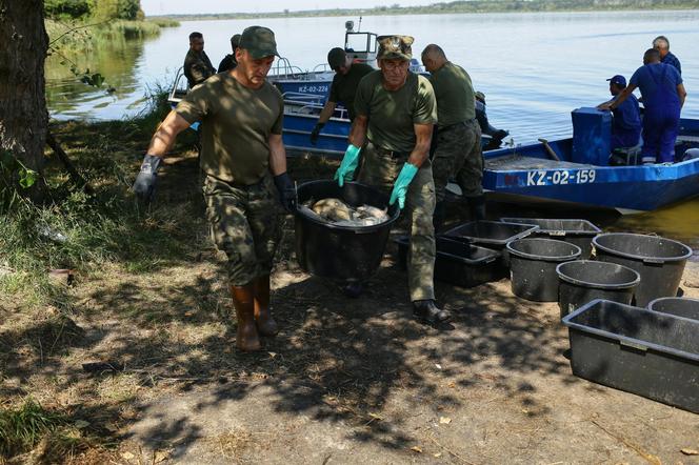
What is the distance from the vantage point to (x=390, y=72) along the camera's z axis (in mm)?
5609

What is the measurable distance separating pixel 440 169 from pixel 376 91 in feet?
7.13

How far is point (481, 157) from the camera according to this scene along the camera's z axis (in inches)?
325

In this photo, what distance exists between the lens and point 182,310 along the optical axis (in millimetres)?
5867

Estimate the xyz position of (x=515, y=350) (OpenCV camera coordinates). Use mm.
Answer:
(1251, 893, 5480)

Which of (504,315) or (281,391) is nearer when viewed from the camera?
(281,391)

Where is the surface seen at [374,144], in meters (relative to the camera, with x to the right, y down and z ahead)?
(0.21, -0.74, 6.10)

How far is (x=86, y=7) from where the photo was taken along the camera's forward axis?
3288 centimetres

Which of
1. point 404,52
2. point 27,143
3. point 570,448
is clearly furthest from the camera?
point 27,143

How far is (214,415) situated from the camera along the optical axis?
13.9ft

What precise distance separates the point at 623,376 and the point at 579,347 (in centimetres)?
33

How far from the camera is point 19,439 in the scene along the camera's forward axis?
3830 millimetres

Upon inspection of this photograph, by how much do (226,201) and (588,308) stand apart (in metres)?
2.68

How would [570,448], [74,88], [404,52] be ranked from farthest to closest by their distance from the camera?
1. [74,88]
2. [404,52]
3. [570,448]

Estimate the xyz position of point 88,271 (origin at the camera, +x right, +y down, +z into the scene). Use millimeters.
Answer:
(-2288, 347, 6379)

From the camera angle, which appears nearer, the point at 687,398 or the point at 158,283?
the point at 687,398

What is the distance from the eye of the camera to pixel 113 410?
14.0ft

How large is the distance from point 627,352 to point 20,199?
5191mm

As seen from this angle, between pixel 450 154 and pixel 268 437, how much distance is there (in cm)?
452

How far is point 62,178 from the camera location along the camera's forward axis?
29.7ft

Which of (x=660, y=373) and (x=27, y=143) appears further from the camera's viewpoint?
(x=27, y=143)

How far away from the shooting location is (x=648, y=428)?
4383mm

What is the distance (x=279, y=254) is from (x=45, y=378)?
307 cm
